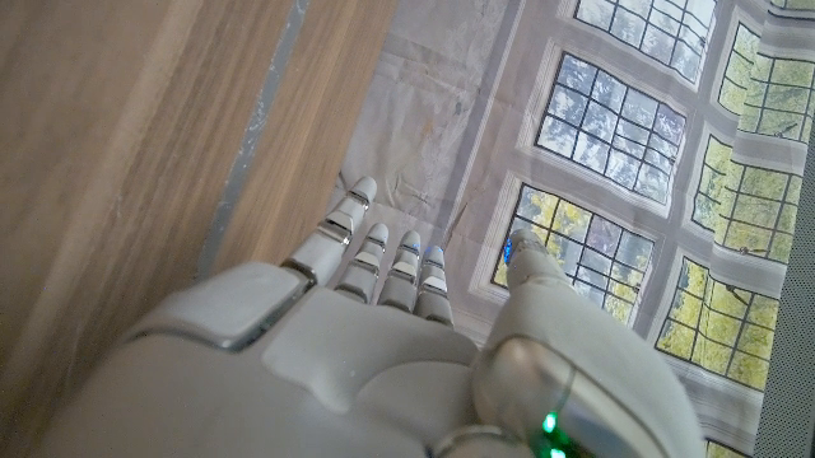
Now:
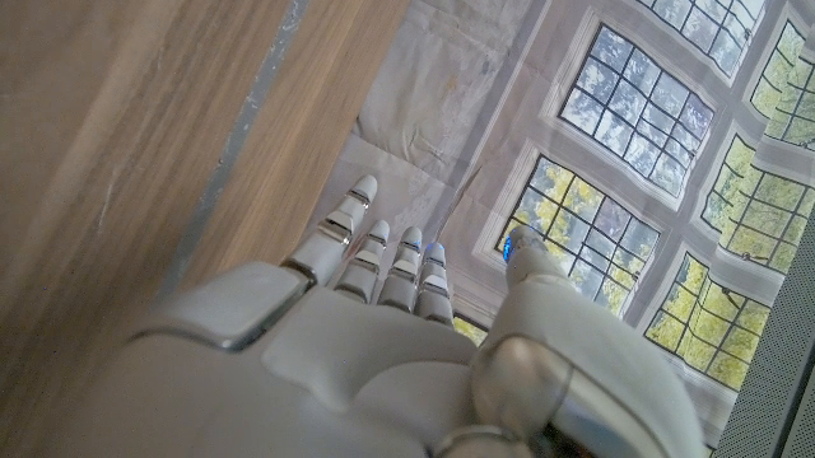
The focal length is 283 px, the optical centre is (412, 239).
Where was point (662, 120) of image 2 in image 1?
[637, 132]
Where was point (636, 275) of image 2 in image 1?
[636, 287]
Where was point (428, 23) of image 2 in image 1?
[398, 73]
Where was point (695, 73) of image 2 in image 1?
[660, 84]
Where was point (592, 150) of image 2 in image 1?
[573, 172]
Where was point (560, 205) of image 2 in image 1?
[550, 229]
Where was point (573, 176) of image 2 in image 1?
[558, 199]
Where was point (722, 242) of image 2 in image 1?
[718, 239]
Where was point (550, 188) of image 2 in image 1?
[537, 215]
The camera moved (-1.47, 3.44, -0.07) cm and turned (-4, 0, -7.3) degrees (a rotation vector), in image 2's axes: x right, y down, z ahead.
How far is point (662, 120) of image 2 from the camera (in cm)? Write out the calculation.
In image 1: (637, 132)
Lens distortion: small, but non-square pixels can throw off triangulation
Depth ≈ 49.3 cm
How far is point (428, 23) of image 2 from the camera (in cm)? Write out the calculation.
In image 1: (398, 73)
Lens distortion: small, but non-square pixels can throw off triangulation
Depth ≈ 46.0 cm
